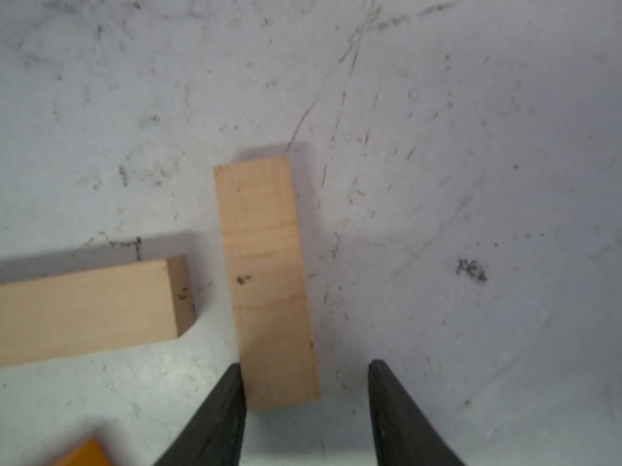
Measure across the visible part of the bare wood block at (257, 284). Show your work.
Actual span ≈ 2.5 cm
Edge pixels: (230, 288), (305, 278)
Span in the image = √((305 - 230)² + (288 - 278)²) = 76 px
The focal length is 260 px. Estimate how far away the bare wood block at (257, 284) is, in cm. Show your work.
Depth = focal length × actual span / span in the image = 260 × 2.5 / 76 = 8.6 cm
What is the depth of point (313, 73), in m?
0.098
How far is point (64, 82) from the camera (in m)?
0.096
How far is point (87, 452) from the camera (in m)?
0.092
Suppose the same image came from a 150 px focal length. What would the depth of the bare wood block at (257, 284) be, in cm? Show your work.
Depth = focal length × actual span / span in the image = 150 × 2.5 / 76 = 4.9 cm
